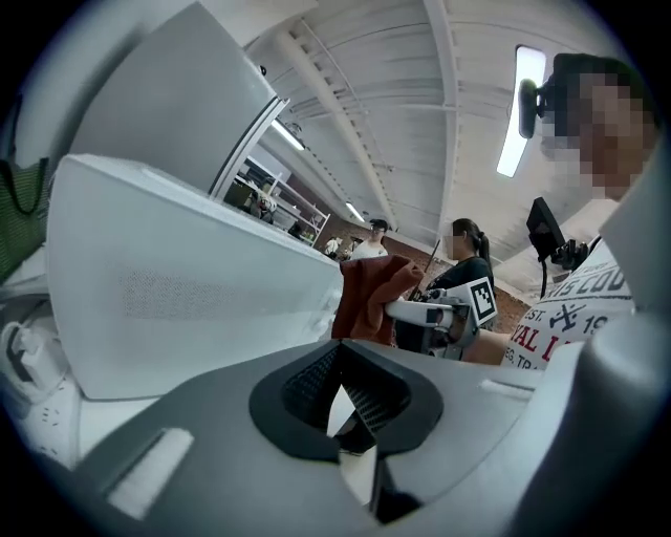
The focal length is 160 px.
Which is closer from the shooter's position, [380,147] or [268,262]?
[268,262]

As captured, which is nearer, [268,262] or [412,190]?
[268,262]

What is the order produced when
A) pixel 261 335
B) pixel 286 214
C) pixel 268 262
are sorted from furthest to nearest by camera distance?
pixel 286 214 > pixel 261 335 > pixel 268 262

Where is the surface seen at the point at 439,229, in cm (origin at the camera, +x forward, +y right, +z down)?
(332.1, 243.4, -85.6)

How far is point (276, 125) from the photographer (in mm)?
1993

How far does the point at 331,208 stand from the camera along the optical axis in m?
4.526

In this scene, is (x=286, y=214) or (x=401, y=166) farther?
(x=286, y=214)

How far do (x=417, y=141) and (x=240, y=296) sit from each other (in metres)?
2.618

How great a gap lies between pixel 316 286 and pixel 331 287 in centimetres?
6.0

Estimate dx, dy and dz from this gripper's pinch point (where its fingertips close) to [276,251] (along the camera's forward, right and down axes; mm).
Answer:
(70, -80, -70)

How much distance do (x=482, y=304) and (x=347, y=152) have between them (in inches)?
134.37

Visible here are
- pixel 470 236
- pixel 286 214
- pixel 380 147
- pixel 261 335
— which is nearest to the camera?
pixel 261 335

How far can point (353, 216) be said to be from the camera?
172.23 inches

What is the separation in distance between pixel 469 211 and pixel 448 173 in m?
1.166

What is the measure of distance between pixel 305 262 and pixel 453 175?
249.3 cm

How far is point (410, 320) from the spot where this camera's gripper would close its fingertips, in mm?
125

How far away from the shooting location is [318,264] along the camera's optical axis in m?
0.258

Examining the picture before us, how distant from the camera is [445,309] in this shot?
0.629 feet

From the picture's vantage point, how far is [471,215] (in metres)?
2.411

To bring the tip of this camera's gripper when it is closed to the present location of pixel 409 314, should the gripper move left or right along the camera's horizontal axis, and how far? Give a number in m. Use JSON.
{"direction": "right", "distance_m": 0.088}

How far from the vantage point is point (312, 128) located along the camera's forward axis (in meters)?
2.403

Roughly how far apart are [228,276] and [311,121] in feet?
10.858

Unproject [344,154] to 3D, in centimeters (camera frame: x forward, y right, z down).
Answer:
(283.9, 15.1, -225.3)

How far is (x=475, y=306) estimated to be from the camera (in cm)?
17.8

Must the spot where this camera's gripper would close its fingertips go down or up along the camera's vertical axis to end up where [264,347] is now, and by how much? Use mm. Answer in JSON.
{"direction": "down", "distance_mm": 83}

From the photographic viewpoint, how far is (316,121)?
217.8 centimetres

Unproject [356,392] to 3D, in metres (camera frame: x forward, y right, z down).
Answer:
(0.086, 0.013, 0.083)
